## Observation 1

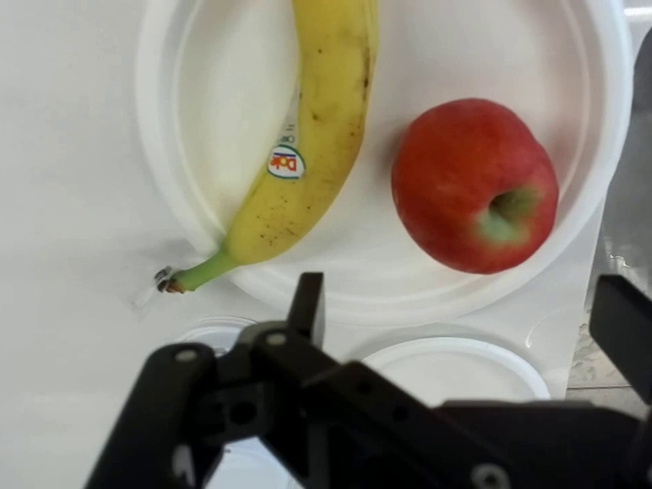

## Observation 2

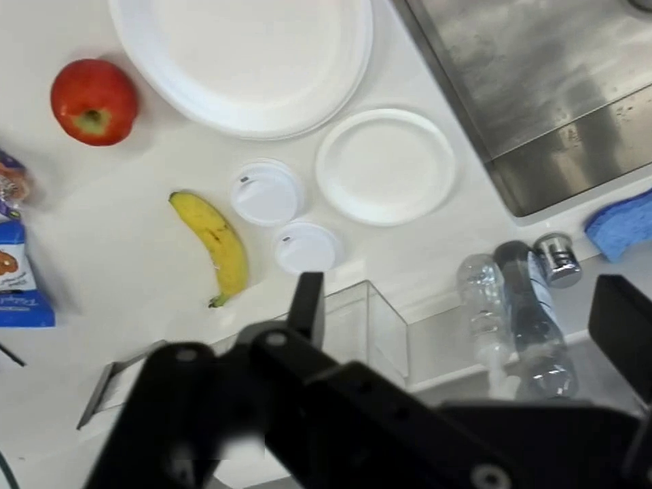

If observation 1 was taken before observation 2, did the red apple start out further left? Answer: no
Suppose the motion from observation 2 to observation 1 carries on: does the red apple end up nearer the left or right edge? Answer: right
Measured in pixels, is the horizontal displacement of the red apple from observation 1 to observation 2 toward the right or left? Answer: left
